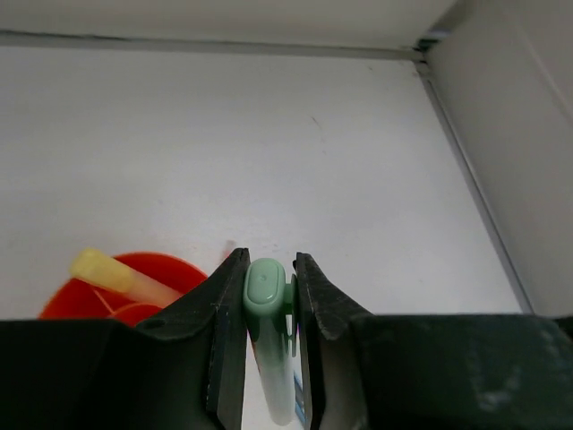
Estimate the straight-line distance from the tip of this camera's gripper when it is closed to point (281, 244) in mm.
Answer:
288

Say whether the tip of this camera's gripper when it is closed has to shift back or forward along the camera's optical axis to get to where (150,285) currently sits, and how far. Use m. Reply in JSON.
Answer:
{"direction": "forward", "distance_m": 0.143}

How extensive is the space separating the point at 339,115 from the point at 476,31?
35.7cm

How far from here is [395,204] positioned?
0.530m

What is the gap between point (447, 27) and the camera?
2.276 feet

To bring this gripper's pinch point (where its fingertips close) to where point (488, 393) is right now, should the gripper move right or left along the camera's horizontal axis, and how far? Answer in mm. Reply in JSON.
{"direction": "right", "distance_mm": 23}

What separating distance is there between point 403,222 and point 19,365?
531mm

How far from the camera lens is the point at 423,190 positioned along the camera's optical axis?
563 mm

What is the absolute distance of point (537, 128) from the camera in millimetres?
586

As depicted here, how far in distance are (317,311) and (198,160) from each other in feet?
1.241

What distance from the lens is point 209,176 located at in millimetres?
430

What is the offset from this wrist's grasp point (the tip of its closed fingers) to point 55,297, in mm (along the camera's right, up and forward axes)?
(-164, -40, 103)

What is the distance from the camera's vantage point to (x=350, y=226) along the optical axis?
0.486 metres

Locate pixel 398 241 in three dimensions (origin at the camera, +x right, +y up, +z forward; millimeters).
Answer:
(160, -31, 510)

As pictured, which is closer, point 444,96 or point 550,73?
point 550,73

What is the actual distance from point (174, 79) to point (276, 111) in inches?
5.60

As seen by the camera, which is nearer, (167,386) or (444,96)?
(167,386)

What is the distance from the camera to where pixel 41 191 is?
1.161 feet

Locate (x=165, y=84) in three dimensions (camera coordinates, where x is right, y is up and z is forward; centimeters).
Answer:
(-15.9, 17.3, 44.6)

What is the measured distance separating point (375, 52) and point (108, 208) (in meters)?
0.525

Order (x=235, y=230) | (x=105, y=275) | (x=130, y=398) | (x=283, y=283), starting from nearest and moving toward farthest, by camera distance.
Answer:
(x=130, y=398) < (x=283, y=283) < (x=105, y=275) < (x=235, y=230)

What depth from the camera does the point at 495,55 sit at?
0.633 m

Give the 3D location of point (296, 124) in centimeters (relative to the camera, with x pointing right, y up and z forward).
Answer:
(1.1, 13.9, 50.7)

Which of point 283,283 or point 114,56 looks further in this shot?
point 114,56

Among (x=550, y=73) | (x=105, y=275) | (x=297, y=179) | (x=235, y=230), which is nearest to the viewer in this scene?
(x=105, y=275)

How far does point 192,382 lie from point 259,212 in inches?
14.94

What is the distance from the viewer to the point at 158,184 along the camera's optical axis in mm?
402
